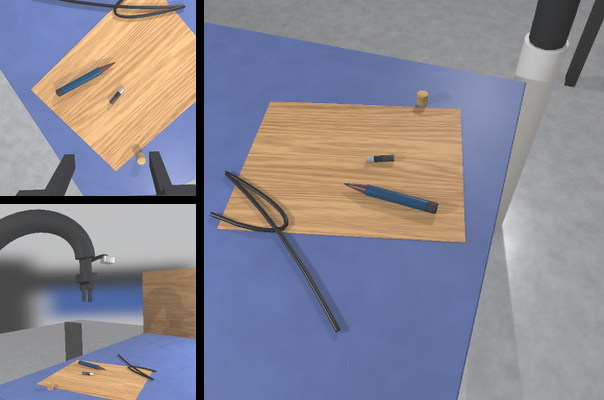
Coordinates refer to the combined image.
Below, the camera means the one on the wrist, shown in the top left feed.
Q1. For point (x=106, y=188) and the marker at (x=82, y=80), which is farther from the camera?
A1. The more distant is point (x=106, y=188).

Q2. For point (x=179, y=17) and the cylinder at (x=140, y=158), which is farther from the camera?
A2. The more distant is the cylinder at (x=140, y=158).

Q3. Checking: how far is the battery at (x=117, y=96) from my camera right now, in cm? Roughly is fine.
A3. I'd say 42 cm.

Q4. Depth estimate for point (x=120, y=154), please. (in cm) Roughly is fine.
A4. Close to 46 cm.

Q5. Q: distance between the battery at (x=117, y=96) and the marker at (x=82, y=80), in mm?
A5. Around 82 mm.

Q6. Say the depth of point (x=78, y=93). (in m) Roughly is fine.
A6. 0.43 m or so.

